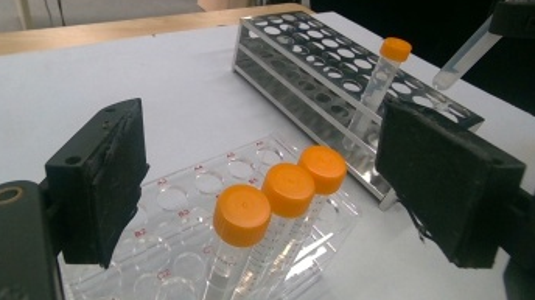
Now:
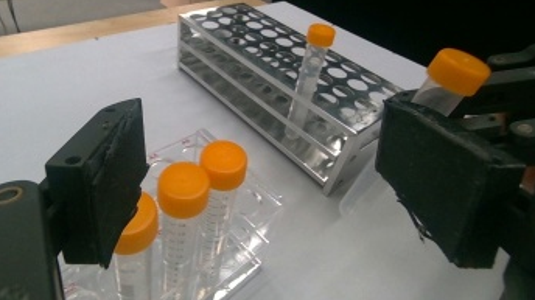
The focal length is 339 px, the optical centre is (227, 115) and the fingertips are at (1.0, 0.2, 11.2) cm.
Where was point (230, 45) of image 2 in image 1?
[293, 52]
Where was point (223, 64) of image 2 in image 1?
[281, 70]
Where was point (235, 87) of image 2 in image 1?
[293, 94]
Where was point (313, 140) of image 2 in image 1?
[374, 153]
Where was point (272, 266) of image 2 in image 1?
[333, 275]
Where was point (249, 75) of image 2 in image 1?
[308, 83]
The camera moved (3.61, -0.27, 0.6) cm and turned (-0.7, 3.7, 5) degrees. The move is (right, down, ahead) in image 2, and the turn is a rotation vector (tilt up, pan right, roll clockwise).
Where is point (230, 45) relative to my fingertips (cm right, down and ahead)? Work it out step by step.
Same point in image 1: (293, 52)
Lens distortion: small
Corrected for the turn = (293, 52) rotated by (0.7, -3.7, -5) degrees = (265, 44)
Parallax in x = 265 − 230 = 35 px
Pixels from centre = 265 − 227 = 38 px
Depth = (focal length × move right − pixels from centre × move ahead) / parallax = (339 × 3.61 − 38 × 0.6) / 35 = (1223.79 − 22.8) / 35 = 1200.99 / 35 = 34.3 cm
Right of the camera = (x − centre x) × depth / focal length = (230 − 227) × 34.3 / 339 = 0.3 cm
Down from the camera = (y − centre y) × depth / focal length = (45 − 115) × 34.3 / 339 = -7.1 cm
From the fingertips = (right, down, depth) − fingertips = (0.3, -7.1, 34.3) − (1.0, 0.2, 11.2) = (-0.7, -7.3, 23.1) cm
Would closing now pinch that exact spot? no
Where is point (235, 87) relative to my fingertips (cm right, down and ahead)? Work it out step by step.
Same point in image 1: (293, 94)
Lens distortion: small
Corrected for the turn = (293, 94) rotated by (0.7, -3.7, -5) degrees = (268, 85)
Parallax in x = 268 − 235 = 33 px
Pixels from centre = 268 − 227 = 41 px
Depth = (focal length × move right − pixels from centre × move ahead) / parallax = (339 × 3.61 − 41 × 0.6) / 33 = (1223.79 − 24.6) / 33 = 1199.19 / 33 = 36.3 cm
Right of the camera = (x − centre x) × depth / focal length = (235 − 227) × 36.3 / 339 = 0.9 cm
Down from the camera = (y − centre y) × depth / focal length = (87 − 115) × 36.3 / 339 = -3.0 cm
From the fingertips = (right, down, depth) − fingertips = (0.9, -3.0, 36.3) − (1.0, 0.2, 11.2) = (-0.1, -3.2, 25.1) cm
Would closing now pinch that exact spot? no
